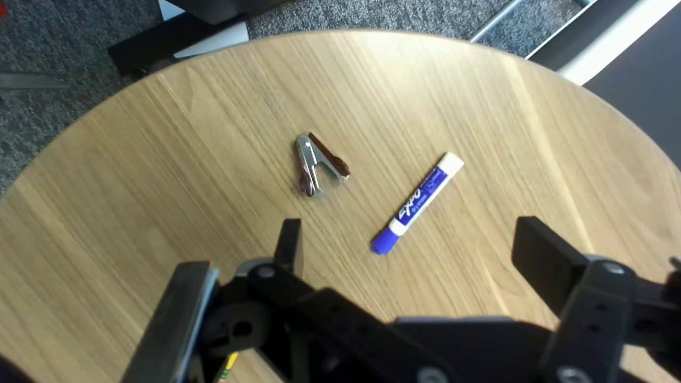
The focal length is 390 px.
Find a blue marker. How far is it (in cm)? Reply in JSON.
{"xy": [450, 164], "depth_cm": 39.4}
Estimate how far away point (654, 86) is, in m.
0.445
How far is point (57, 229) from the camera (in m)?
0.388
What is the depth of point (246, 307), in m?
0.111
